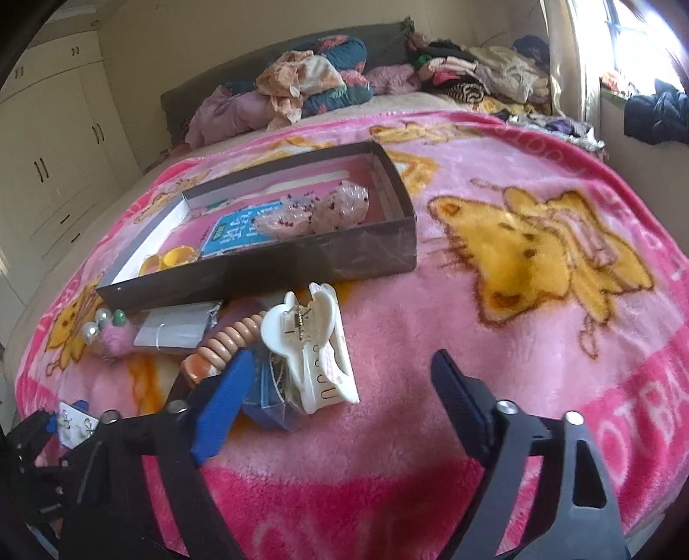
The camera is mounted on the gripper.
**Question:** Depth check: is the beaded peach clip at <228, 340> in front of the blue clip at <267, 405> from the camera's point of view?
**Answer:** No

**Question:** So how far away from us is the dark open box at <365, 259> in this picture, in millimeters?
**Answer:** 166

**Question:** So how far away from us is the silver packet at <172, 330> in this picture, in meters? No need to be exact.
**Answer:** 0.16

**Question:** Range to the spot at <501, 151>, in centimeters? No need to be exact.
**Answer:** 32

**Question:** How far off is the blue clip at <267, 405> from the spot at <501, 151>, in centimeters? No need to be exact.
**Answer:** 43

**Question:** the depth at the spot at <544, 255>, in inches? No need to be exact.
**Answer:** 6

